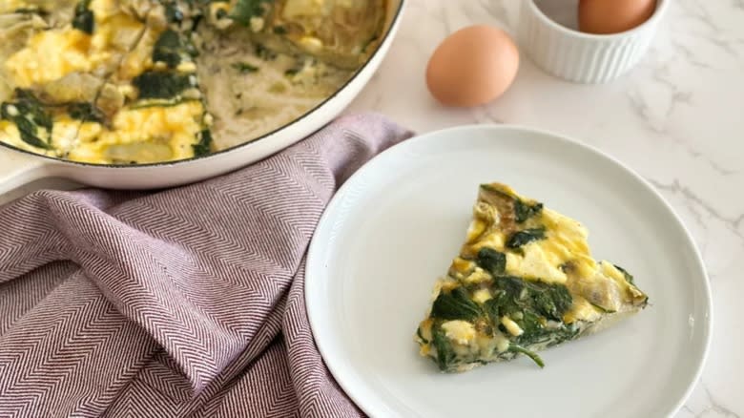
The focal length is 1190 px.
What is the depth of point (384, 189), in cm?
71.4
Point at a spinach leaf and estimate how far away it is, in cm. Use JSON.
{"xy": [527, 303], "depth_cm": 62.9}
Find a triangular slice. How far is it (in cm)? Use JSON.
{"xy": [521, 286], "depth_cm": 63.3}
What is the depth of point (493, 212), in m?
0.668
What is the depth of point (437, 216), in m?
0.704
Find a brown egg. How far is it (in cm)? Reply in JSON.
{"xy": [472, 66], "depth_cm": 71.4}
